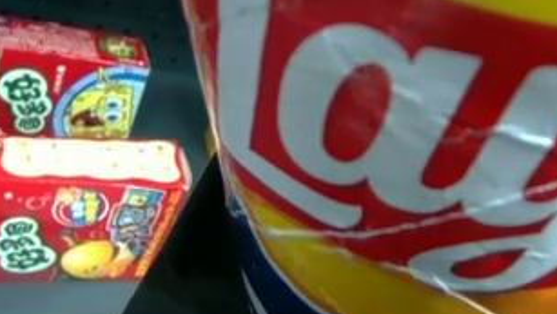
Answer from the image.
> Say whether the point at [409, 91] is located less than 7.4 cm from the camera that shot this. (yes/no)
Yes.
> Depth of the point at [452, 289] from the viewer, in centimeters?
Roughly 6.1 cm.
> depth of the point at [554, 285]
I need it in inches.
Roughly 2.3 in.
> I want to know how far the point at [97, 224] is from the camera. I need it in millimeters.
Roughly 351 mm.
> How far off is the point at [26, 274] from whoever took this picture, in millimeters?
Roughly 365 mm.
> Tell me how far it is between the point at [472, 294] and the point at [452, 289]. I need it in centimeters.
Roughly 0.2 cm.
